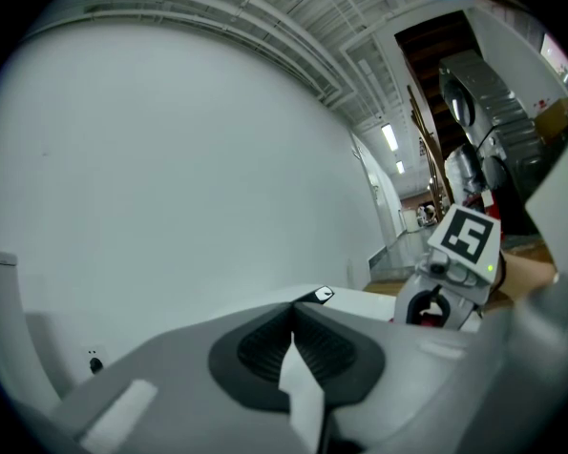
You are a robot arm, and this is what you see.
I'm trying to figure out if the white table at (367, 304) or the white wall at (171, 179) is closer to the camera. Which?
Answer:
white table
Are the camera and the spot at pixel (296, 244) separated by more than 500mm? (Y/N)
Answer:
Y
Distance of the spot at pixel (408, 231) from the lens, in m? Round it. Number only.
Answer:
3.39
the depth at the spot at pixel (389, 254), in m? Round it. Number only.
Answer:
1.49
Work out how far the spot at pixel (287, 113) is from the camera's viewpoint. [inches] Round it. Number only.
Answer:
36
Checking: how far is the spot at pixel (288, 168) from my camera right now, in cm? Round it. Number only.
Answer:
74
